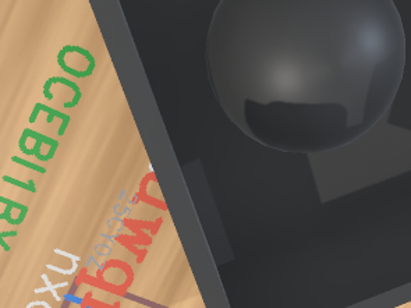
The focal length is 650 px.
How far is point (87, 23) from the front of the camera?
242 millimetres

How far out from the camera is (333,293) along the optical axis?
0.220 metres

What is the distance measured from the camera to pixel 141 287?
27.1 cm

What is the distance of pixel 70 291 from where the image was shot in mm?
268

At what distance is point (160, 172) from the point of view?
0.625 feet

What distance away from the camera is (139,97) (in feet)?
0.605

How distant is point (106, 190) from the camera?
25.9 centimetres

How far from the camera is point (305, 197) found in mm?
267

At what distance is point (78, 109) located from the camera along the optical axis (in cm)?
25.0
